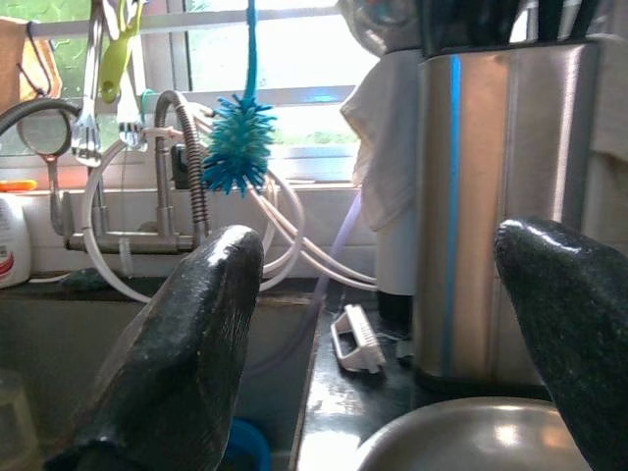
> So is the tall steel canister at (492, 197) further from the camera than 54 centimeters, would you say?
no
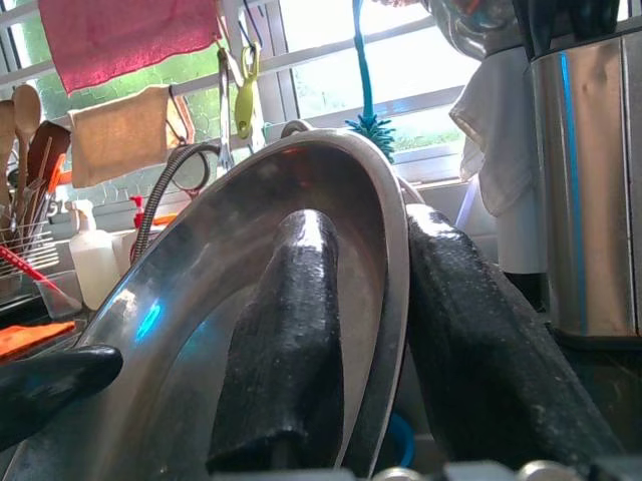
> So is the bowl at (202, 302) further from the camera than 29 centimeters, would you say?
no
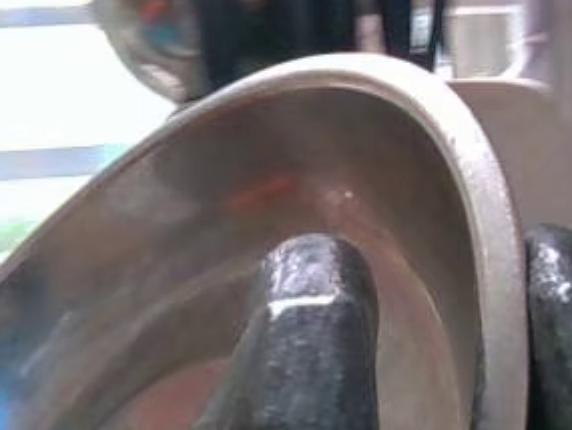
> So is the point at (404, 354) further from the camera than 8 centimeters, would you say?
yes
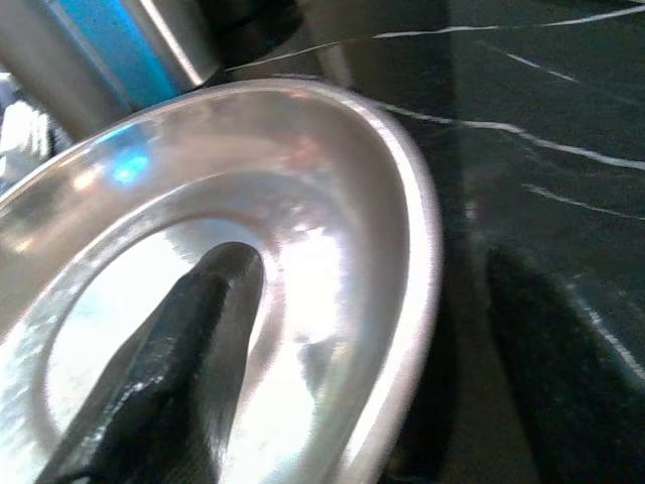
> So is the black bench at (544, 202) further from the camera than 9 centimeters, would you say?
yes
